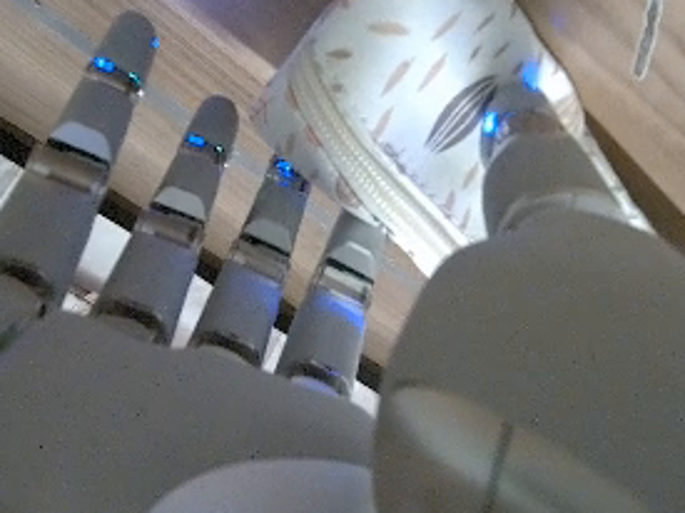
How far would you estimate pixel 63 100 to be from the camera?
1.057 feet

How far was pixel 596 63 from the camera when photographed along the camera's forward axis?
0.136 metres

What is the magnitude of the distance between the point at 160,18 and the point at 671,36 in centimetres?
16.6

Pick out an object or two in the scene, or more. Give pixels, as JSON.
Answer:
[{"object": "pen bag", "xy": [402, 68]}]

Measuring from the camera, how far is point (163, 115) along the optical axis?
0.913 feet

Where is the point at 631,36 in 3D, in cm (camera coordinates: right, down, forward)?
(6.5, -4.6, 12.5)

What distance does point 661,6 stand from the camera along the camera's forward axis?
116 millimetres

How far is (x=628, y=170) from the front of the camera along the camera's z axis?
0.164 meters

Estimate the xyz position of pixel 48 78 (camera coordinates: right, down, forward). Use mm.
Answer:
(-168, -94, 302)

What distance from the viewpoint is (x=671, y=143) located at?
0.147 metres

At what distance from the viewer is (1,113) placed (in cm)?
40.1

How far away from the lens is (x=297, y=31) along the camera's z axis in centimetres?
17.4
